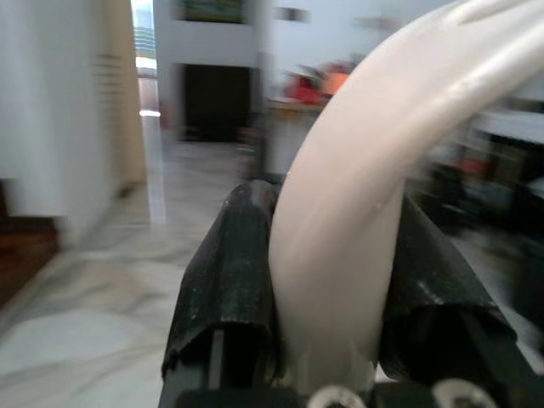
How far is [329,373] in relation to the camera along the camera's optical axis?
0.06m

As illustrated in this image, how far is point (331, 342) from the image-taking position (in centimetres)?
5.9

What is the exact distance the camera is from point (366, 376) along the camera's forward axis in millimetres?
65

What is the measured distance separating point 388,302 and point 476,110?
0.04 m

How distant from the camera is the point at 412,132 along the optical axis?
5.7 centimetres

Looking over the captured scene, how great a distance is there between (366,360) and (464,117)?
0.05m

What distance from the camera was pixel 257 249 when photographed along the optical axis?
6.3cm

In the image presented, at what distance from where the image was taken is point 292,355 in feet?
0.20

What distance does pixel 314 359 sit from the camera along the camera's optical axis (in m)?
0.06

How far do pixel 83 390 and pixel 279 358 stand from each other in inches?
40.91

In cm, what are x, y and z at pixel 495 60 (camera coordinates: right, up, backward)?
(3.5, 2.1, -5.4)

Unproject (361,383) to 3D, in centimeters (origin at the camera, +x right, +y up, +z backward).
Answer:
(1.7, -3.5, -6.5)

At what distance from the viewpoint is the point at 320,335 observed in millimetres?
59
